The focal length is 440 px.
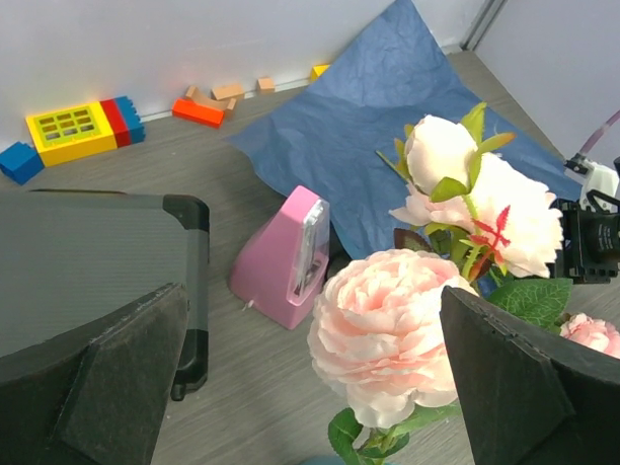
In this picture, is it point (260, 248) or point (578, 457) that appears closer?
point (578, 457)

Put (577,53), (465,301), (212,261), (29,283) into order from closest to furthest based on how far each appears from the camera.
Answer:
(465,301) < (29,283) < (212,261) < (577,53)

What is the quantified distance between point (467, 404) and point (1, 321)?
442mm

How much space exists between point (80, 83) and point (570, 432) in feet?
2.229

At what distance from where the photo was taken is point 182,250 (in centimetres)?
47.6

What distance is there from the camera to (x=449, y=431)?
54.1 cm

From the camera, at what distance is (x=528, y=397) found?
8.5cm

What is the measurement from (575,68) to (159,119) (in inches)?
29.45

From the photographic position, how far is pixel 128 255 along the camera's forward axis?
1.517 feet

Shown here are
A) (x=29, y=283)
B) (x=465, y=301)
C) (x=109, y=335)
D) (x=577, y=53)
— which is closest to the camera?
(x=109, y=335)

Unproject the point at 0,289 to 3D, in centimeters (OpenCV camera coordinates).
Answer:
(-29.7, 5.4, 42.3)

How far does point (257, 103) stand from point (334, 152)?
163 millimetres

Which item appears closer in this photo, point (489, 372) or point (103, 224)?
point (489, 372)

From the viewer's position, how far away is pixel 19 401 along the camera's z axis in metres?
0.066

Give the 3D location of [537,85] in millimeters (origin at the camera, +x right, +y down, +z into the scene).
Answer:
(461, -297, 872)

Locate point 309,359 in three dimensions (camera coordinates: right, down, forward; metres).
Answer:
(0.000, 0.159, 0.550)

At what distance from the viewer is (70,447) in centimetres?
8.0

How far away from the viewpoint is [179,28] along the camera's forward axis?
0.607 metres

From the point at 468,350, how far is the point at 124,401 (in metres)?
0.088

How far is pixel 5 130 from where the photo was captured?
1.969 feet

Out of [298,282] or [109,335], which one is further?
[298,282]

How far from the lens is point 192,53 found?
0.651 meters

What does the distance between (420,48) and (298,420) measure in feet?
2.178
